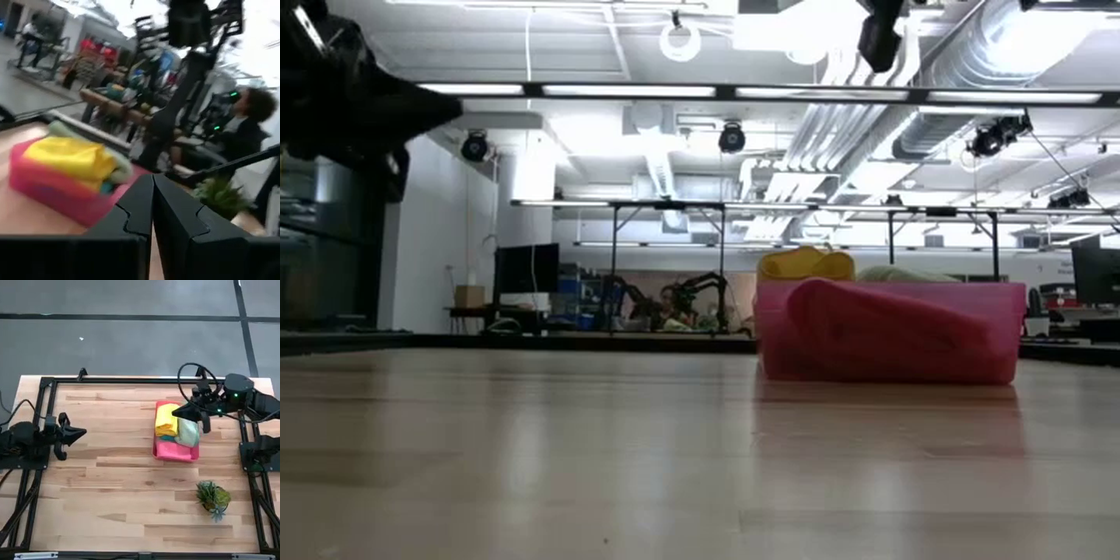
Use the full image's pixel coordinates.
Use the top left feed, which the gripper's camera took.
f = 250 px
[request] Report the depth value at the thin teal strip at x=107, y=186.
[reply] 44.7 centimeters
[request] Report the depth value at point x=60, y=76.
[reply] 495.9 centimeters
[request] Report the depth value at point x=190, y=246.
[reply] 5.9 centimeters
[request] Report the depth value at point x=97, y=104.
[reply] 172.6 centimeters
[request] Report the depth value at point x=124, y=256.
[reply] 3.4 centimeters
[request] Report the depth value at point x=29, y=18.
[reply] 511.8 centimeters
